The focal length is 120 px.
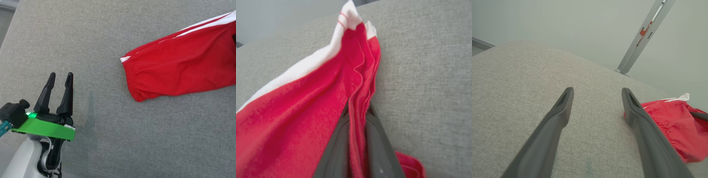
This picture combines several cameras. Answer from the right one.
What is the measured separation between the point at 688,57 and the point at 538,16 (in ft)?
2.744

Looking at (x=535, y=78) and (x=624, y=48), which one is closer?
(x=535, y=78)

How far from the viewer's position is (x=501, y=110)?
7.29 inches

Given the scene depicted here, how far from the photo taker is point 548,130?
0.223ft

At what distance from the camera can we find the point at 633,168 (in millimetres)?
184

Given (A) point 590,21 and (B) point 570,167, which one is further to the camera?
(A) point 590,21

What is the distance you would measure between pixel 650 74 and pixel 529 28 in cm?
75.8

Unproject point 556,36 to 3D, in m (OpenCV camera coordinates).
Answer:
(-0.189, -0.294, 0.670)

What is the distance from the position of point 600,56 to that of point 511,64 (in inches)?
20.17

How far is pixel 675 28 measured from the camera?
21.93 inches

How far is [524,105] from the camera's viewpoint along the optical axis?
20.2cm

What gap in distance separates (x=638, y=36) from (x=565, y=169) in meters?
0.654

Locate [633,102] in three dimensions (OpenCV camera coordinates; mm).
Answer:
(33, 10, 90)

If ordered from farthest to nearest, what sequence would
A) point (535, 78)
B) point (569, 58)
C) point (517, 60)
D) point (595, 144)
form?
point (569, 58)
point (517, 60)
point (535, 78)
point (595, 144)

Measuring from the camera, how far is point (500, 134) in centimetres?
16.1

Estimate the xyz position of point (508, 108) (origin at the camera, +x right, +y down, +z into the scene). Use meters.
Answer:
(-0.127, 0.030, 0.190)

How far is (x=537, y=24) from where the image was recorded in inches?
25.38

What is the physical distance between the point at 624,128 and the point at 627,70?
55.9 cm

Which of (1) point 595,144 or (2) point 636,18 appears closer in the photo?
(1) point 595,144

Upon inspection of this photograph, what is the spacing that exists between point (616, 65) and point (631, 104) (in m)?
0.670

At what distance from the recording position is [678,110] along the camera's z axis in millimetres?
265

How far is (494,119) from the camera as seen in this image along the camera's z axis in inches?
6.76

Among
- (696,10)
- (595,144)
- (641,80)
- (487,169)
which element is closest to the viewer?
(487,169)
